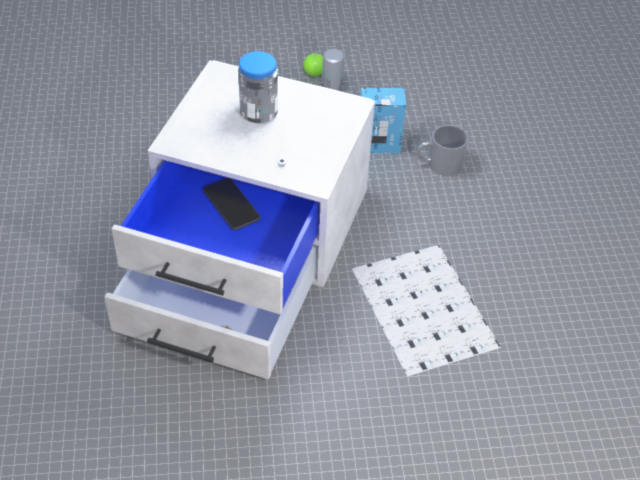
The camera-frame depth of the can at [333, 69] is 2.4 m.
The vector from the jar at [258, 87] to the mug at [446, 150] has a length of 0.5 m.
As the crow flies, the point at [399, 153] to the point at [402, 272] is 0.4 m.
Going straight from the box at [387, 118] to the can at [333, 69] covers 0.2 m.
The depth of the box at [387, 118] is 2.3 m.
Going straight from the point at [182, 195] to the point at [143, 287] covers 0.2 m.
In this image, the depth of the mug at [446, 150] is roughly 2.3 m.
